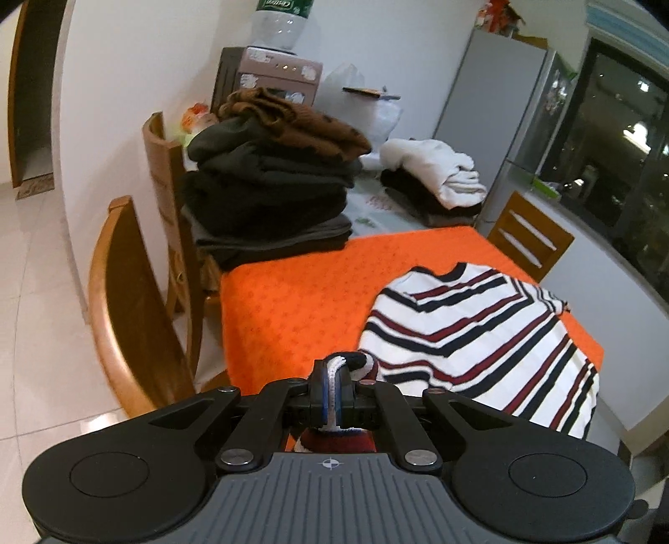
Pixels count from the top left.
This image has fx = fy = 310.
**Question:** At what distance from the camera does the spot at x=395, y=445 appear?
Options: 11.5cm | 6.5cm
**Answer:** 6.5cm

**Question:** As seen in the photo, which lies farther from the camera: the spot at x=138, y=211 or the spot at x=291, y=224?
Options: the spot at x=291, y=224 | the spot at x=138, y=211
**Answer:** the spot at x=138, y=211

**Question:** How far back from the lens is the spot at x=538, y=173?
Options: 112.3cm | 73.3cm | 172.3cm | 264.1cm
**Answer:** 172.3cm

